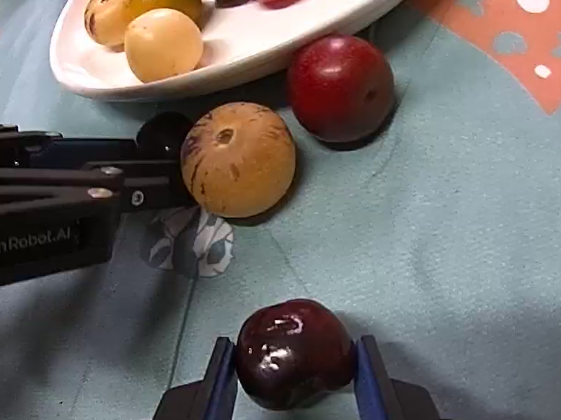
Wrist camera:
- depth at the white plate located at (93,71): 22.3 cm
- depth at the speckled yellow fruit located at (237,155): 14.4 cm
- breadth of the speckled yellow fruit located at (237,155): 4.0 cm
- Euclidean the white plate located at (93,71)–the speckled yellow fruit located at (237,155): 14.3 cm
